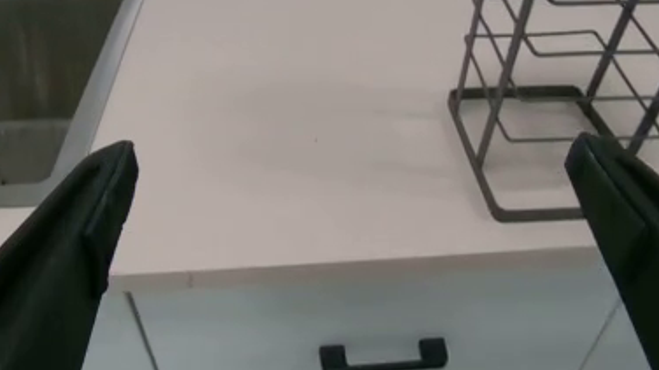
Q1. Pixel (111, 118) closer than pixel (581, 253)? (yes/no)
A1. no

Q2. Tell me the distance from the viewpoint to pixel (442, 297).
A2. That's 417 mm.

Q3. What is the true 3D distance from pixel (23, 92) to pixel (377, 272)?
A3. Roughly 539 mm in a straight line.

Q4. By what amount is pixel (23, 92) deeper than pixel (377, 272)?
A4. That's about 316 mm.

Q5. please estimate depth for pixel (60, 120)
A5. Maybe 707 mm.

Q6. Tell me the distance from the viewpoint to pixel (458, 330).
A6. About 452 mm.

